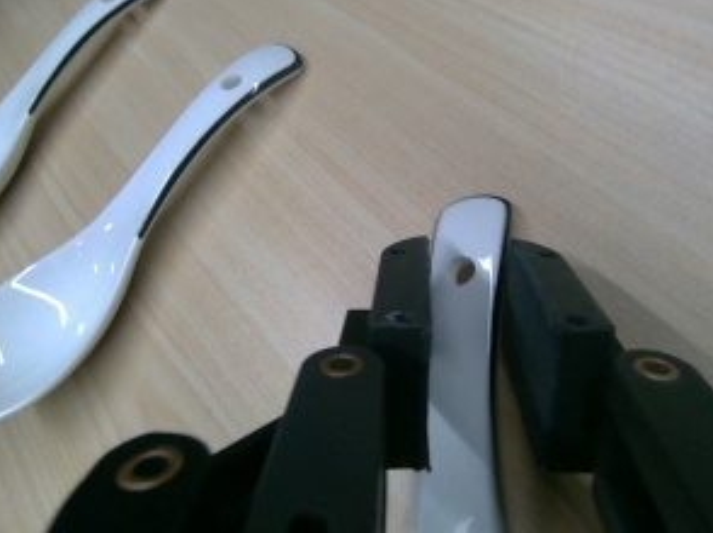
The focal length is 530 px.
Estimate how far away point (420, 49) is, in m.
0.142
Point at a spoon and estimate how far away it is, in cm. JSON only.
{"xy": [15, 345], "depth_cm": 14.0}
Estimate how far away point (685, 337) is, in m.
0.099
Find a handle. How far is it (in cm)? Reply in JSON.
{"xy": [272, 61], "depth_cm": 15.1}
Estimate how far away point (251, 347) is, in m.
0.132
